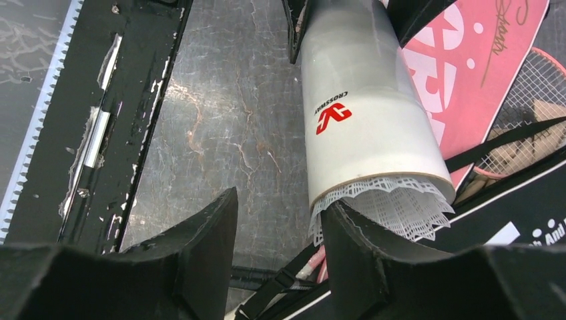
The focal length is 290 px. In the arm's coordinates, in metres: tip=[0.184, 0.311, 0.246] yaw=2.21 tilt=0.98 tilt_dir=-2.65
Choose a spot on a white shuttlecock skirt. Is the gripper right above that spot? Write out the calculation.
White shuttlecock skirt: at (400, 206)
Spot straight below the gripper: (242, 187)
Gap right in the image ≈ 0.062 m
Gap up in the image ≈ -0.007 m
Image right, in the arm's axes = (cos(yaw), sin(yaw)) = (cos(2.21), sin(2.21)) = (-0.597, 0.803)
Image up, in the arm's axes = (-sin(yaw), cos(yaw)) = (-0.803, -0.597)
Move = gap right × image right + gap up × image up = 0.062 × (-0.597, 0.803) + (-0.007) × (-0.803, -0.597) = (-0.031, 0.054) m
New position = tip + move = (0.184, 0.311) + (-0.031, 0.054) = (0.153, 0.365) m
Length of the move = √((-0.031)² + 0.054²) = 0.062 m
Lined up (within 0.02 m)? 0.062 ≥ 0.02, so no
